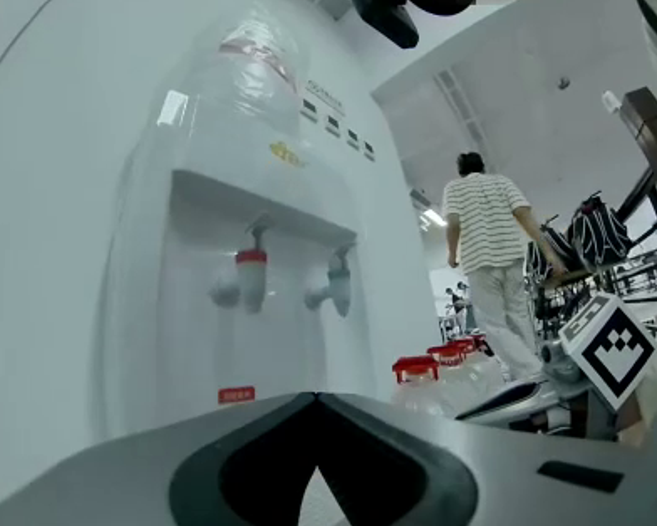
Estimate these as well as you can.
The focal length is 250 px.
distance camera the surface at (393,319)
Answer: 92.1 centimetres.
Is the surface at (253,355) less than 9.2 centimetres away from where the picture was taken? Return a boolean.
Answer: False
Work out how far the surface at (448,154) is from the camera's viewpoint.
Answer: 414.2 centimetres.
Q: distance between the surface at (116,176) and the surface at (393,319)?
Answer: 91.7 centimetres.
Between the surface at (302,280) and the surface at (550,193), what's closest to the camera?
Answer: The surface at (302,280).
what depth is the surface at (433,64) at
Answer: 140.5 centimetres.
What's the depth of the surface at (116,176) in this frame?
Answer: 37.3 centimetres.
